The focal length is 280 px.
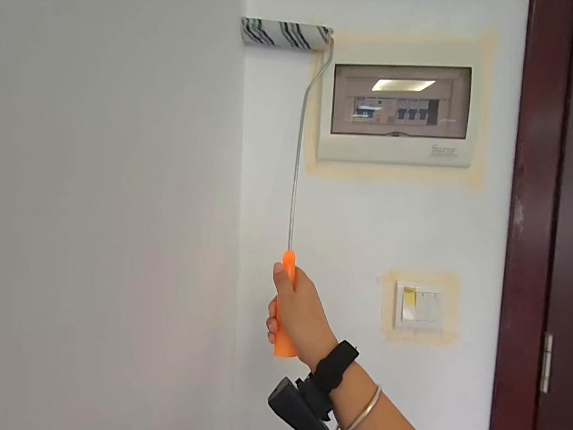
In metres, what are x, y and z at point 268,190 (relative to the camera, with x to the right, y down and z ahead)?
(-0.035, -0.047, 0.550)

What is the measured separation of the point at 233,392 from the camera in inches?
21.32

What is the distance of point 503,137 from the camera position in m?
0.505

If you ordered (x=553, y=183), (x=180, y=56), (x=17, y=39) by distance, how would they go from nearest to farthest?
(x=17, y=39) → (x=180, y=56) → (x=553, y=183)

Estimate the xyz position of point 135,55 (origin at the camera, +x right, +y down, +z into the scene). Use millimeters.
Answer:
(-211, -223, 394)

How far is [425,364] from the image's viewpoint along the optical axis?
1.733ft

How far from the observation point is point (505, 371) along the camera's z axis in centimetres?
53.0

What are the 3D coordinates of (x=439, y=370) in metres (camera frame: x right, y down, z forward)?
(0.284, 0.289, 0.527)

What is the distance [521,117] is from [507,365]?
45.5 cm

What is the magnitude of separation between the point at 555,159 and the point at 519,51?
0.649 feet

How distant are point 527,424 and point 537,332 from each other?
188mm

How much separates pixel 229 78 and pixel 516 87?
19.67 inches

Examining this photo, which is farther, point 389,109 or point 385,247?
point 385,247

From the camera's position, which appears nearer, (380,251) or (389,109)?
(389,109)

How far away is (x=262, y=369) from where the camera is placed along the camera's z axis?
0.567m

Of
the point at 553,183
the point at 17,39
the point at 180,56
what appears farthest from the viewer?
the point at 553,183

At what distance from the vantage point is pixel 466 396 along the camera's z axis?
53.0 cm

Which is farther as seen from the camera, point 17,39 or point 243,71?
point 243,71

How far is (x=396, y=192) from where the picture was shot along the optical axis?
0.549 meters

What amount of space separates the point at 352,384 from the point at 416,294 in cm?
28.5

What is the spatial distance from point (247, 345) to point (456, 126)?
22.09 inches

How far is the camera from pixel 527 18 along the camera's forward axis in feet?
1.606

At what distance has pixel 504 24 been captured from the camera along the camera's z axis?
1.583ft
